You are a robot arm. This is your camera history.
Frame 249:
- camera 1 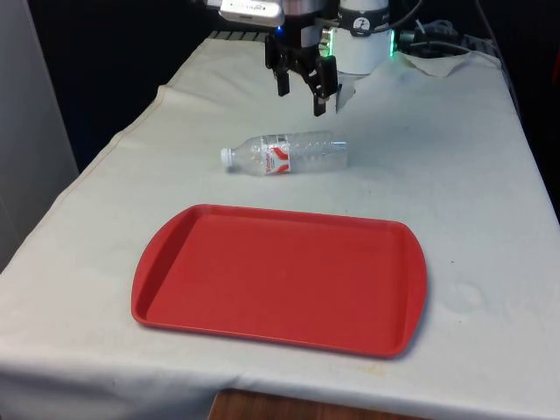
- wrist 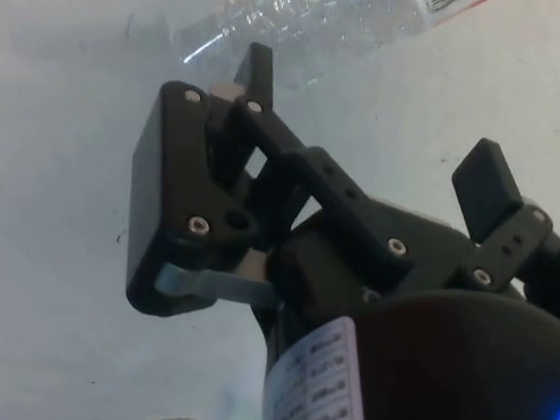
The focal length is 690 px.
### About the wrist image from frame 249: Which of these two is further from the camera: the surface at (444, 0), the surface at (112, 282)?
The surface at (112, 282) is farther.

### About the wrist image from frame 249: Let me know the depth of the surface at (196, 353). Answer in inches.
Its depth is about 23.5 in.

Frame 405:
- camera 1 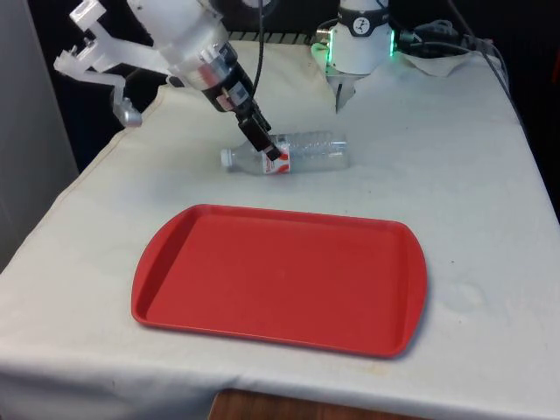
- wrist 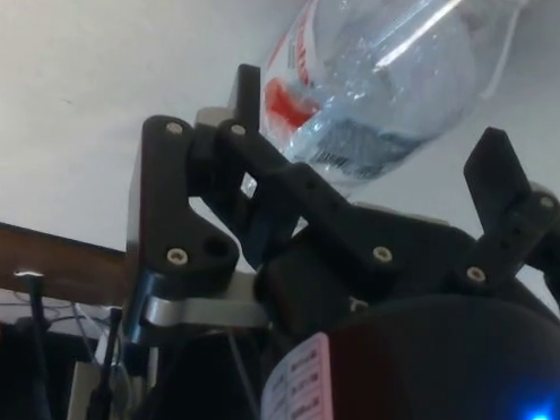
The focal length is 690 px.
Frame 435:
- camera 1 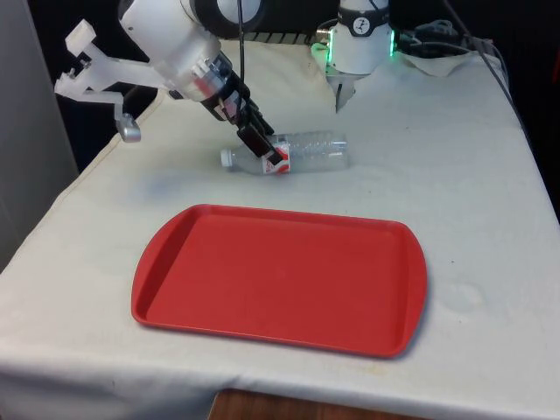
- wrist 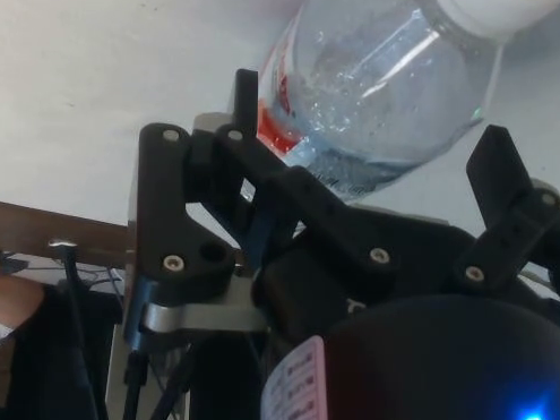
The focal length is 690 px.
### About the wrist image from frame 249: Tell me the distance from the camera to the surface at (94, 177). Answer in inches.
Roughly 17.3 in from the viewpoint.

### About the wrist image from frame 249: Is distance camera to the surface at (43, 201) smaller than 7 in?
No.

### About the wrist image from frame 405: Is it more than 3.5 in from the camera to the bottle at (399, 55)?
Yes.

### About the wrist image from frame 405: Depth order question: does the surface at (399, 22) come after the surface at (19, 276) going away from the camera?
No.

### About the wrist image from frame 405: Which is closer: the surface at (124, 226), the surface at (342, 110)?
The surface at (342, 110) is the nearer one.

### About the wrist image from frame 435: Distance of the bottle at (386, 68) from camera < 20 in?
Yes.

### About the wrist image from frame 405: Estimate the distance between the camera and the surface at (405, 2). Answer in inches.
Its depth is about 7.9 in.

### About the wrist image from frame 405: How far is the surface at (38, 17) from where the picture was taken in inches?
Its depth is about 11.8 in.

